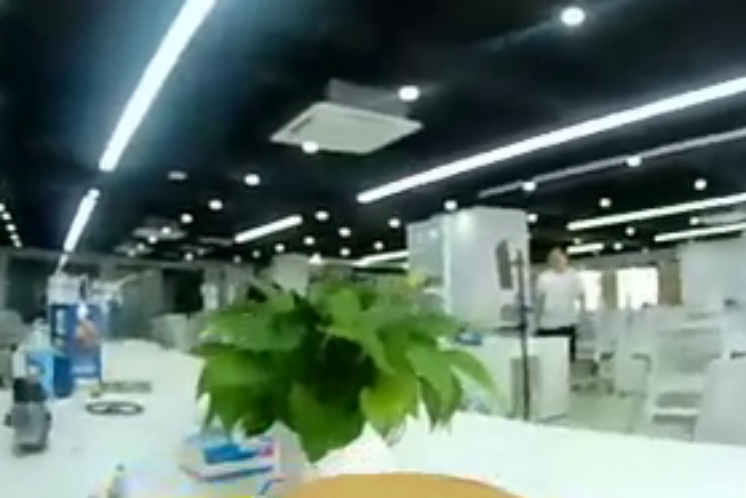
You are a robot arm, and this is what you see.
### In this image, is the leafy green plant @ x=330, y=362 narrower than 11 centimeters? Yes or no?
no

